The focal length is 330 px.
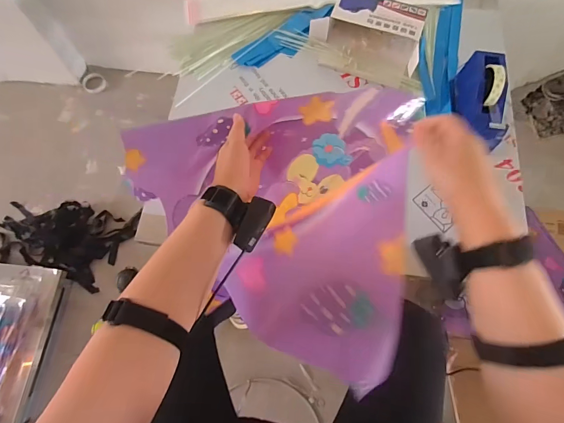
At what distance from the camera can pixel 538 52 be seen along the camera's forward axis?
1.051 m

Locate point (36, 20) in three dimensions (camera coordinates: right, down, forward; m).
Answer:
(-0.770, -0.600, 1.050)

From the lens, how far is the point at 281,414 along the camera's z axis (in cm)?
94.7

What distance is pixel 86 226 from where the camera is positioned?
107.9 centimetres

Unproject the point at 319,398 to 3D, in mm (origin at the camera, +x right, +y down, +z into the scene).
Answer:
(109, 541, 971)

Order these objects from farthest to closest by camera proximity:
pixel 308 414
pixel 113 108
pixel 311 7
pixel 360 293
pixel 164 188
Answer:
pixel 113 108 > pixel 308 414 > pixel 311 7 > pixel 164 188 > pixel 360 293

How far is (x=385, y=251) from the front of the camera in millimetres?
417

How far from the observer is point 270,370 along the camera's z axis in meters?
0.972

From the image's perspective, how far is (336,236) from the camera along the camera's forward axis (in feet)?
1.415

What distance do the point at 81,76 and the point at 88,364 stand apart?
1.312 meters

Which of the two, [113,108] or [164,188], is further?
[113,108]

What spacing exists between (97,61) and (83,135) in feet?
0.897

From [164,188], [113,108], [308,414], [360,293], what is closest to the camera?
[360,293]

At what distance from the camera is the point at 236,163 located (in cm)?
45.8

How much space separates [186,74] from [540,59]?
1106 millimetres

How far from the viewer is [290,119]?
0.545 meters

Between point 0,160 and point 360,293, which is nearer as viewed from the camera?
point 360,293

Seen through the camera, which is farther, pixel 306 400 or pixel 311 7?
pixel 306 400

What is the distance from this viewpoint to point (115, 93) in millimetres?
1271

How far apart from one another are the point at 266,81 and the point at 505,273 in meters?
0.649

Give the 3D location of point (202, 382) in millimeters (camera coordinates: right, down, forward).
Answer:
(-128, 277, 544)

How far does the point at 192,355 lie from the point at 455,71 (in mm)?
835

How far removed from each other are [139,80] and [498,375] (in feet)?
4.653
